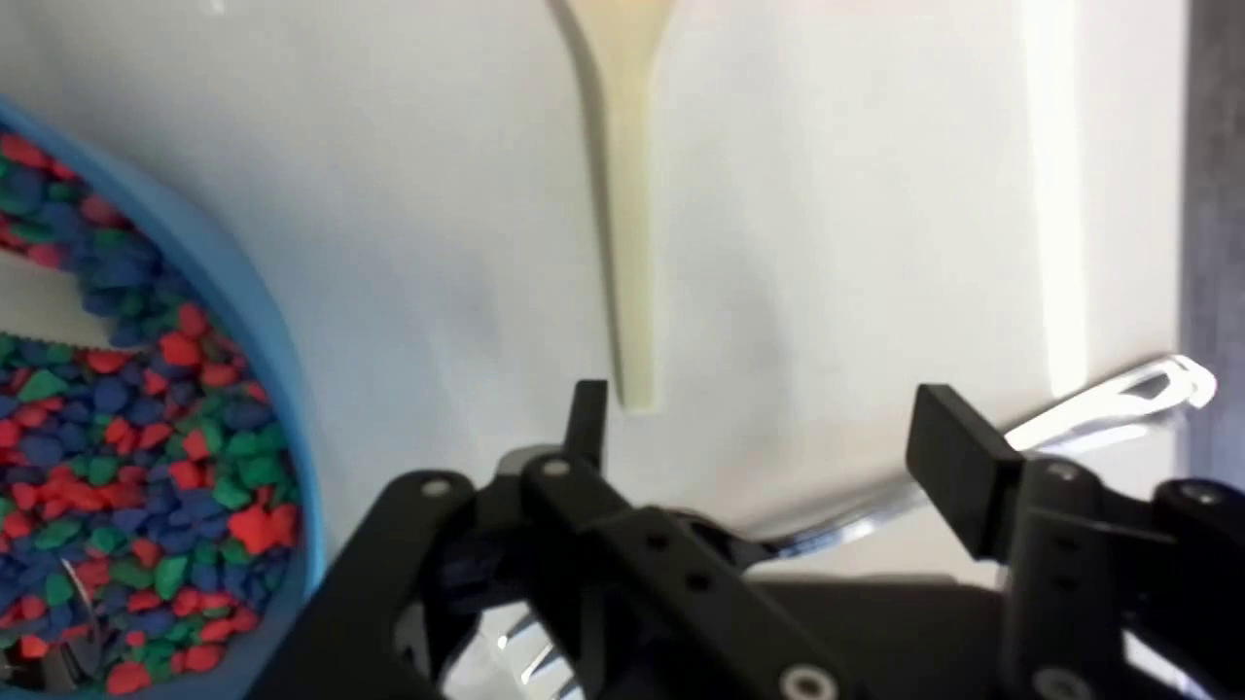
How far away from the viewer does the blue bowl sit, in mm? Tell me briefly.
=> The blue bowl has a depth from the camera of 134 millimetres.
